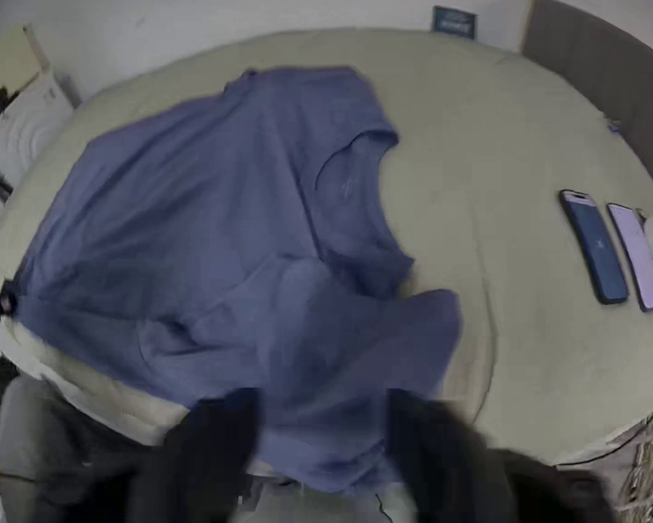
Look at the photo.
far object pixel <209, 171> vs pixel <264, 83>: Pixel <264, 83>.
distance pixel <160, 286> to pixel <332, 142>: 9 in.
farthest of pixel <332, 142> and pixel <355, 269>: Pixel <332, 142>.
